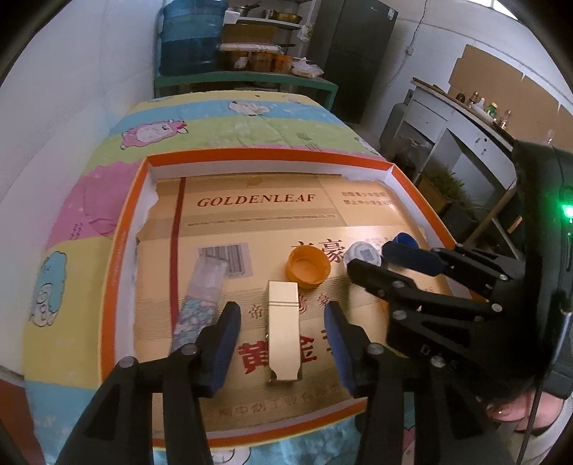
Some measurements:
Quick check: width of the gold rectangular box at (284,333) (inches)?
Around 0.7 inches.
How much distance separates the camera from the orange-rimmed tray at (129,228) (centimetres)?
Around 13.3 centimetres.
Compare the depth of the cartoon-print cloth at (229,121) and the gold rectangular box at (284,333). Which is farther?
The cartoon-print cloth.
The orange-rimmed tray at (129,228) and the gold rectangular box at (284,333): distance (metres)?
Around 0.131 metres.
